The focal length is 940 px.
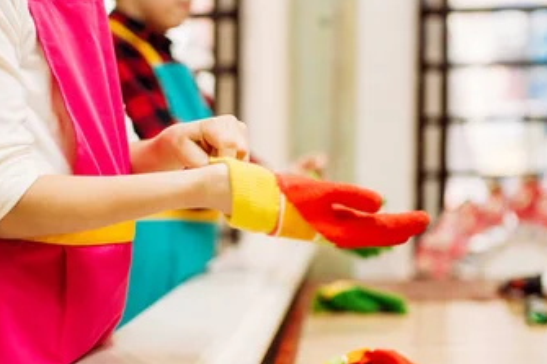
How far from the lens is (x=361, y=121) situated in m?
2.71

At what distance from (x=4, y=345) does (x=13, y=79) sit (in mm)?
250

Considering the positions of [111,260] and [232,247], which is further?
[232,247]

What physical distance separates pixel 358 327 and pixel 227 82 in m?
1.55

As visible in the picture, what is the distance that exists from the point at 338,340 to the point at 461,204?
996mm

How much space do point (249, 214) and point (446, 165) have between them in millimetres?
2158

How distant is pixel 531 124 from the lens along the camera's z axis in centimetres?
283

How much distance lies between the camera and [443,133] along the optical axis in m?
2.86

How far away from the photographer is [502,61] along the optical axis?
2.85 m

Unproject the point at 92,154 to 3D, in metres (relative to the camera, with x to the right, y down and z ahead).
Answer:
(-0.17, -0.03, 0.90)

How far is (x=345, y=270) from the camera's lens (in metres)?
2.57

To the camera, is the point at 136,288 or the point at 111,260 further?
the point at 136,288

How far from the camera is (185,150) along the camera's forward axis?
37.8 inches

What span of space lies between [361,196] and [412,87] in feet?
6.78

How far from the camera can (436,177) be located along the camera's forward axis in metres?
2.86

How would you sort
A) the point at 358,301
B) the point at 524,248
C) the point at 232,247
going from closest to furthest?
the point at 358,301
the point at 524,248
the point at 232,247

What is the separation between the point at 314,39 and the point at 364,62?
184mm

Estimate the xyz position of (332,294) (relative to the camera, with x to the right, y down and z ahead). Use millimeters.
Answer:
(95, 182, 1507)

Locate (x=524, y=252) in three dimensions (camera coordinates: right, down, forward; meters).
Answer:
(0.55, 0.15, 2.07)

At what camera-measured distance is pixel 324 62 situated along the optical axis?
8.63ft

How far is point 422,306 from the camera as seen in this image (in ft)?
5.16

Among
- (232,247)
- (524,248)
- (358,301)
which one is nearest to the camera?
(358,301)

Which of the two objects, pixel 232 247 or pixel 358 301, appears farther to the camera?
pixel 232 247
